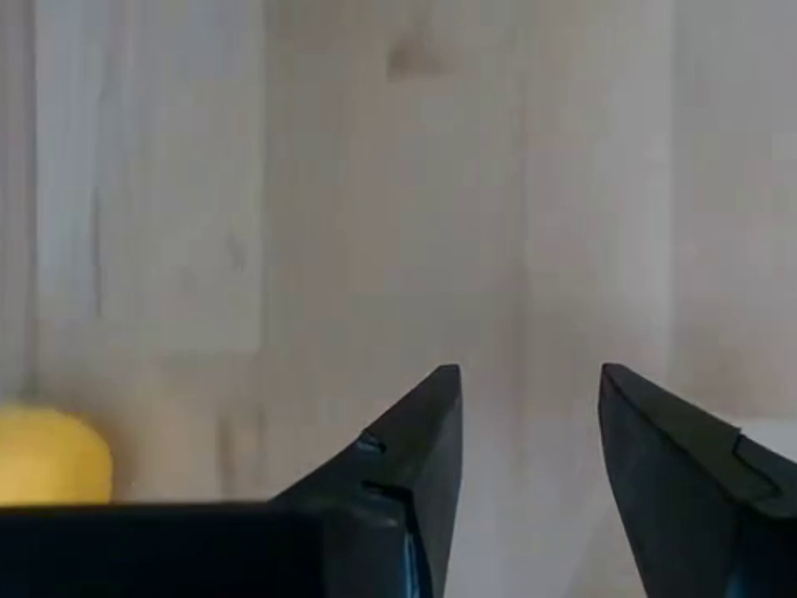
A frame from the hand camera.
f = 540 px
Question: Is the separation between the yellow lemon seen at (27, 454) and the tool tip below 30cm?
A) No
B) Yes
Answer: B)

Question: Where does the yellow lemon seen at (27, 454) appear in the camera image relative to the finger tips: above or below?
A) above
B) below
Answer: B)

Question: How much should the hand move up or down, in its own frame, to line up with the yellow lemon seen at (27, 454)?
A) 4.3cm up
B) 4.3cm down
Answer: B)

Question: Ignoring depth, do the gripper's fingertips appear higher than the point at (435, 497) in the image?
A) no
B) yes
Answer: B)

